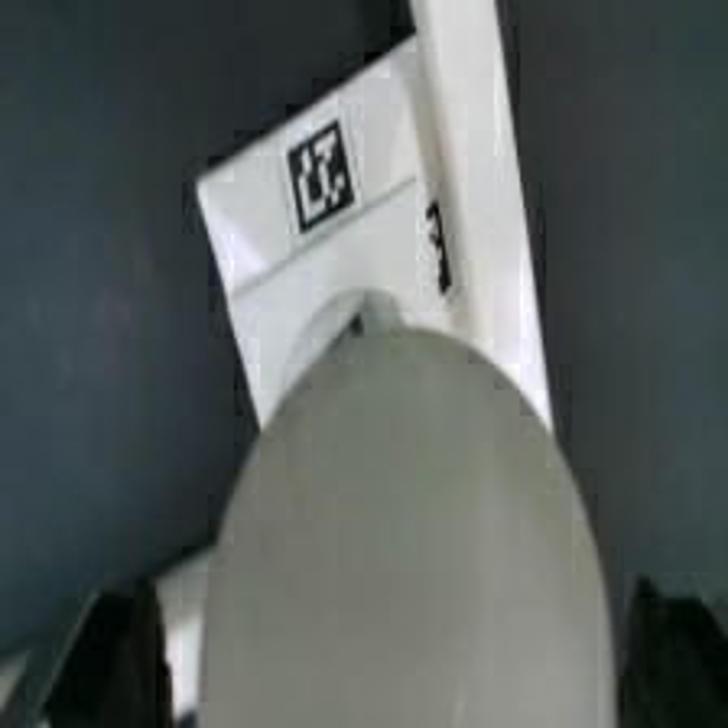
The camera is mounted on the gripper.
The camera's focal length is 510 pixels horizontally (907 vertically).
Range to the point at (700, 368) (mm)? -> Roughly 225 mm from the viewpoint.
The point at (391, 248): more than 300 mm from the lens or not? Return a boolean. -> False
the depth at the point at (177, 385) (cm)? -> 21 cm, roughly.
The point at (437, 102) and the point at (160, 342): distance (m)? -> Approximately 0.12 m.
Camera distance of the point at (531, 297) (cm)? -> Looks like 18 cm.
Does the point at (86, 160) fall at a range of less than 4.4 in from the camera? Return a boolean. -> False
